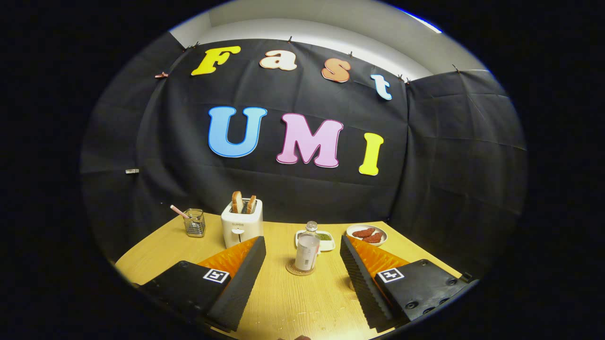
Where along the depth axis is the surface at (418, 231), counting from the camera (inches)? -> Maybe 32.7 inches.
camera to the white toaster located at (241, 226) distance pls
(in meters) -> Approximately 0.386 meters.
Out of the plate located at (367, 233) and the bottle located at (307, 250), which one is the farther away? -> The plate lies farther out.
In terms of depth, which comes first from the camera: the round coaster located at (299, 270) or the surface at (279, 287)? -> The surface at (279, 287), by the look of it.
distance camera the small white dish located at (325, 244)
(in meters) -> I'd estimate 0.537 meters.
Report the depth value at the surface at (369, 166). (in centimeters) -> I'd estimate 91.4 centimeters.
